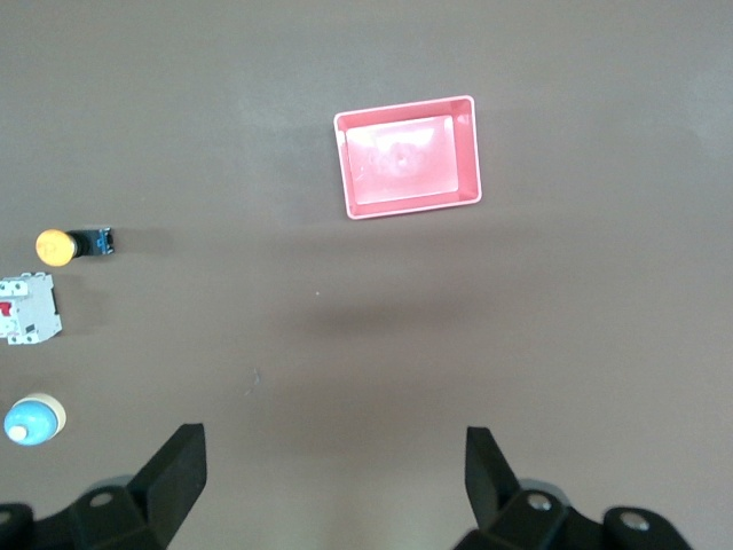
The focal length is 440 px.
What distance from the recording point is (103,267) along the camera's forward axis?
1.789 feet

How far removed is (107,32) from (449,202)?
1.396ft

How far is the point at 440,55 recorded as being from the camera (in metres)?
0.503

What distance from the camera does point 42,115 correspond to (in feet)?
1.657

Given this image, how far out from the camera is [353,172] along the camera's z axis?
0.525 m

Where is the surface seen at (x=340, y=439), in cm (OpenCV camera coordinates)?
(-3.9, 22.2, 60.3)

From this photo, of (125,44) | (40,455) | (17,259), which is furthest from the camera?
(40,455)

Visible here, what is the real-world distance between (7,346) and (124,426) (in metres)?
0.178

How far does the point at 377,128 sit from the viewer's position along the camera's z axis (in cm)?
51.5

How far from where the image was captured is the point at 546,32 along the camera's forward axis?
1.642 ft

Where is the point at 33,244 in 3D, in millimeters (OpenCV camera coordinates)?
(-410, -39, 537)

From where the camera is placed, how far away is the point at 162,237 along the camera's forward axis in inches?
21.22

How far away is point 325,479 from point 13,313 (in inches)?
17.06

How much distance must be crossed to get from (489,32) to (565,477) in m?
0.592

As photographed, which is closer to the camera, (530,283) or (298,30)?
(298,30)

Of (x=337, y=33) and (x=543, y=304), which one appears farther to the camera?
(x=543, y=304)

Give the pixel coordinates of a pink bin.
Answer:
(412,209)

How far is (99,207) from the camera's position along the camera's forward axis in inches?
20.84

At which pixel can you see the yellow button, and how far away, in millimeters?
[55, 244], 463 millimeters
